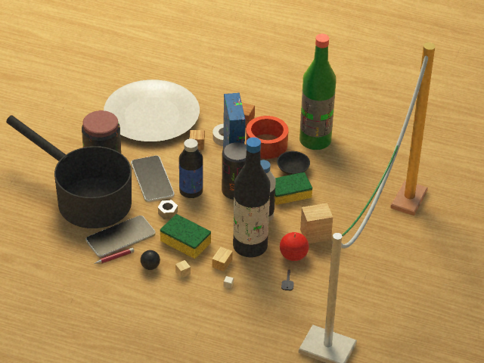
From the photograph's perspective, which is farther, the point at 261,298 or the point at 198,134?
the point at 198,134

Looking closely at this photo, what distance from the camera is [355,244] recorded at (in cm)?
327.6

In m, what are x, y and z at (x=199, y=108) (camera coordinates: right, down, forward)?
(-0.102, -0.175, 3.576)

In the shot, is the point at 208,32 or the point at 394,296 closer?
the point at 394,296

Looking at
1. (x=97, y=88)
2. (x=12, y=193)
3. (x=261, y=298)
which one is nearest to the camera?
(x=261, y=298)

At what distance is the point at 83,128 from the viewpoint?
3391 mm

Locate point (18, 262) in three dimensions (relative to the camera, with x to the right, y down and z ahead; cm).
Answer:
(-48.2, 17.4, 321.8)

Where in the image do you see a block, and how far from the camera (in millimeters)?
(316, 223), 3238 millimeters

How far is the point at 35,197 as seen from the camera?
336.8 cm

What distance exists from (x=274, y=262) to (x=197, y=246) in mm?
169

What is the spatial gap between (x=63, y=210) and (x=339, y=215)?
61.6cm

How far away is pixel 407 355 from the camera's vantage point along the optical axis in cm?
304.5

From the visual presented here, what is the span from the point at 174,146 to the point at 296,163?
0.29 m

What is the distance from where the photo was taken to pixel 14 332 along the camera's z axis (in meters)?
3.07

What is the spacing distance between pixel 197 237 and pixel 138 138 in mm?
374

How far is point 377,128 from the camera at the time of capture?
140.33 inches

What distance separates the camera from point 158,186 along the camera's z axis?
338.9cm

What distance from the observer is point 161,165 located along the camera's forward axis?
344.1 centimetres
